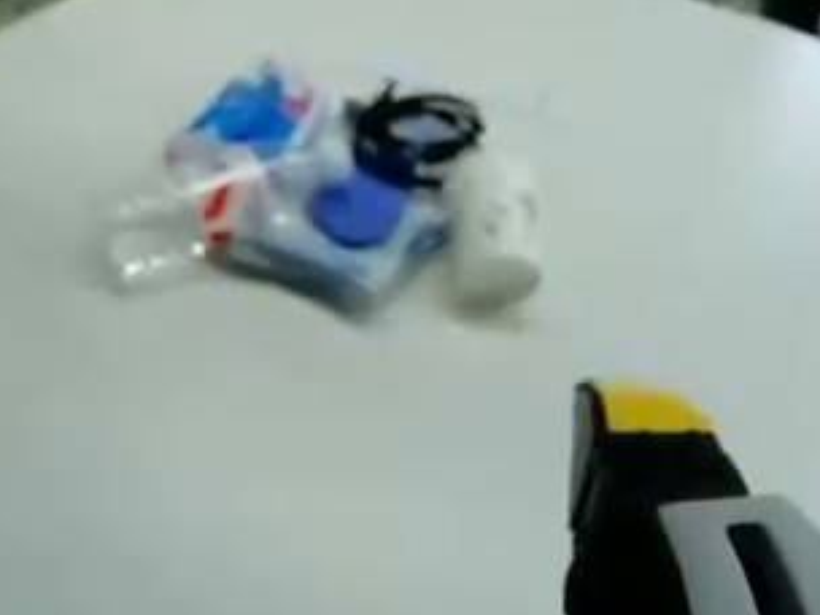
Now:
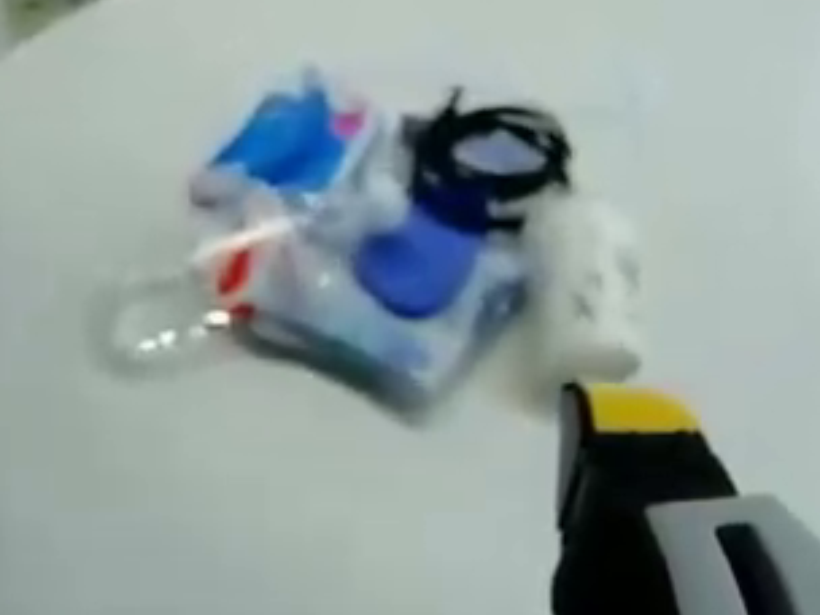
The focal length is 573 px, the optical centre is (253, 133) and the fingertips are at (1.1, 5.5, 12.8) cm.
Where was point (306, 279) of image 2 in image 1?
[269, 216]
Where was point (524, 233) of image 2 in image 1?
[444, 189]
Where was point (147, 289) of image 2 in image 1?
[131, 227]
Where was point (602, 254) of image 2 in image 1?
[507, 193]
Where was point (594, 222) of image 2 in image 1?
[501, 170]
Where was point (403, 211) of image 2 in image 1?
[349, 167]
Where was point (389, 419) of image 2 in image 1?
[340, 323]
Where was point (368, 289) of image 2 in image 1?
[319, 227]
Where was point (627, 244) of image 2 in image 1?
[528, 187]
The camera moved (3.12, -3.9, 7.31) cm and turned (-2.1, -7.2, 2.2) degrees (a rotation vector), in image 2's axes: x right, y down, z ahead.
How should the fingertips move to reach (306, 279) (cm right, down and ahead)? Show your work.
In image 1: (269, 216)
Lens distortion: small
With the camera's turn undone = (269, 216) rotated by (2.1, 7.2, -2.2) degrees = (344, 193)
Disparity in y = 193 - 279 = -86 px
Pixels from centre = 193 - 133 = 60 px
Depth = (focal length × move down - pixels from centre × move ahead) / disparity = (573 × (-3.9) - 60 × 7.31) / (-86) = (-2234.7 - 438.6) / (-86) = -2673.3 / (-86) = 31.1 cm
Right of the camera ≈ 2.9 cm
Down from the camera ≈ 8.1 cm
Offset = (right, down, depth) - fingertips = (2.9, 8.1, 31.1) - (1.1, 5.5, 12.8) = (1.8, 2.6, 18.3) cm
If I closed now, would that point be between the fingertips? no
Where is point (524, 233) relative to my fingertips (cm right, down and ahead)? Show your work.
In image 1: (444, 189)
Lens distortion: too large to triangulate
Depth ≈ 31.6 cm
Right of the camera ≈ 16.4 cm
Down from the camera ≈ 6.0 cm
Offset = (right, down, depth) - fingertips = (16.4, 6.0, 31.6) - (1.1, 5.5, 12.8) = (15.3, 0.5, 18.8) cm
If I closed now, would that point be between the fingertips? no
